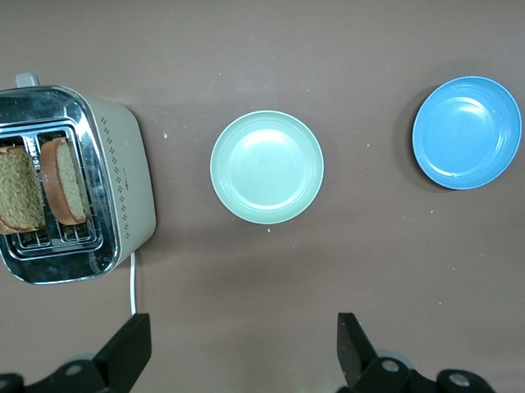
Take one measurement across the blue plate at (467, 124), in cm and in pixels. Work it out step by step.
Physical size ≈ 19.7 cm
Edge pixels: (467, 76), (467, 188)
Apparent size = 188 − 76 = 112 px
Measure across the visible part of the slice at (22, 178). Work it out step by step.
Physical size ≈ 10.8 cm
Edge pixels: (22, 146), (22, 232)
Apparent size = 232 − 146 = 86 px
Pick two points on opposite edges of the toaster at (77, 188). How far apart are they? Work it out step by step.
Physical size ≈ 23.9 cm
Edge pixels: (77, 92), (77, 280)
Apparent size = 280 − 92 = 188 px
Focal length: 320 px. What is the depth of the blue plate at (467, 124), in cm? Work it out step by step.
Depth = focal length × physical size ÷ apparent size = 320 × 19.7 ÷ 112 = 56.3 cm
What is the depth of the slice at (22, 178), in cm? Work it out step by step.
Depth = focal length × physical size ÷ apparent size = 320 × 10.8 ÷ 86 = 40.2 cm
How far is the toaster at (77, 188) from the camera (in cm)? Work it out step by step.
Depth = focal length × physical size ÷ apparent size = 320 × 23.9 ÷ 188 = 40.7 cm
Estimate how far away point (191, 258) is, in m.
0.601
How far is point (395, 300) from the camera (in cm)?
62.9
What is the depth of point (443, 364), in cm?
65.5
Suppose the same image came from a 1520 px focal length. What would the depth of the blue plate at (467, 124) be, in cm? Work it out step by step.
Depth = focal length × physical size ÷ apparent size = 1520 × 19.7 ÷ 112 = 267.4 cm
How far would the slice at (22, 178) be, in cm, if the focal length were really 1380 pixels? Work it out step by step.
Depth = focal length × physical size ÷ apparent size = 1380 × 10.8 ÷ 86 = 173.3 cm
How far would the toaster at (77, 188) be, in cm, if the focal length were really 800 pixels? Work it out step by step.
Depth = focal length × physical size ÷ apparent size = 800 × 23.9 ÷ 188 = 101.7 cm
